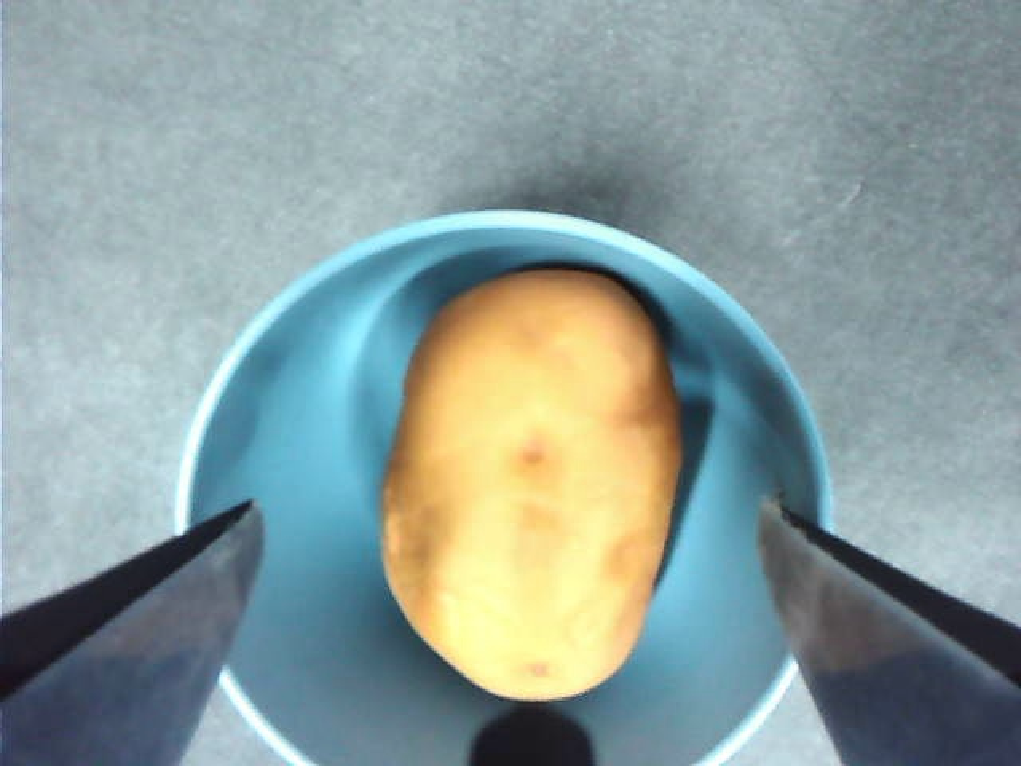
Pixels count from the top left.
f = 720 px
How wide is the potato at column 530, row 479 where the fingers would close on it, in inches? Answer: approx. 2.2 in
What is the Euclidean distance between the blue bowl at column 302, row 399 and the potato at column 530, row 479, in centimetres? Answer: approx. 5.7 cm
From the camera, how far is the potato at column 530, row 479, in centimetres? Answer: approx. 12.7 cm
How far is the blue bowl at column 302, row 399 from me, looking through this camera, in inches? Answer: approx. 6.1 in
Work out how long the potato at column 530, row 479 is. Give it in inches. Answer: approx. 3.4 in
